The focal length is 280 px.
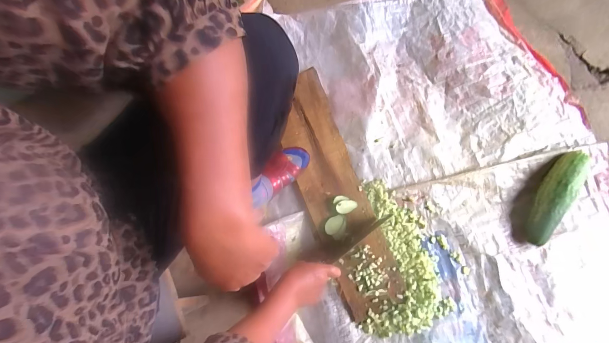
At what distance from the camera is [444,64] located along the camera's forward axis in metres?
0.79

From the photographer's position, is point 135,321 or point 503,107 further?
point 503,107

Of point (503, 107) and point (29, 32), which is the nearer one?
point (29, 32)

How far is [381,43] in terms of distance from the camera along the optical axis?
80.9cm

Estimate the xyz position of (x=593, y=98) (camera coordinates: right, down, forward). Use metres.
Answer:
(0.791, -0.200, 0.760)

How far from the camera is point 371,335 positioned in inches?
24.78

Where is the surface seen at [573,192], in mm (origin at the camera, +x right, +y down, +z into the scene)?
(610, 47, 629)

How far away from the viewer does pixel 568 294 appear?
634 mm

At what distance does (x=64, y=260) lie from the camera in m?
0.19

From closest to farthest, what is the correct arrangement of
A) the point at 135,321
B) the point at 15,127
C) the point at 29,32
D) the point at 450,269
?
the point at 29,32
the point at 15,127
the point at 135,321
the point at 450,269

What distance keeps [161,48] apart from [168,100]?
3.9 centimetres

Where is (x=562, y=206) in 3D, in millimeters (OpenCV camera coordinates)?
(585, 80, 628)

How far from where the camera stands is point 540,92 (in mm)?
741

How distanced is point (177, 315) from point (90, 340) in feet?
0.99

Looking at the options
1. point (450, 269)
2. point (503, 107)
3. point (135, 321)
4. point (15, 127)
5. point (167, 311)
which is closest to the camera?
point (15, 127)

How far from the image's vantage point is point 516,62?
77.0 centimetres

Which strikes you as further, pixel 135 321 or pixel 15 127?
pixel 135 321

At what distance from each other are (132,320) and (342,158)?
53.3 cm

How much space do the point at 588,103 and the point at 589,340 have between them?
594mm

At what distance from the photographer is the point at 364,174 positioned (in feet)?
2.36

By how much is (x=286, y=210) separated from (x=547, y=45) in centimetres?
91.2

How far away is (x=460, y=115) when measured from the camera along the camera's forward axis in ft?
2.49

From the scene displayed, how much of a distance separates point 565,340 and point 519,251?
0.20 meters
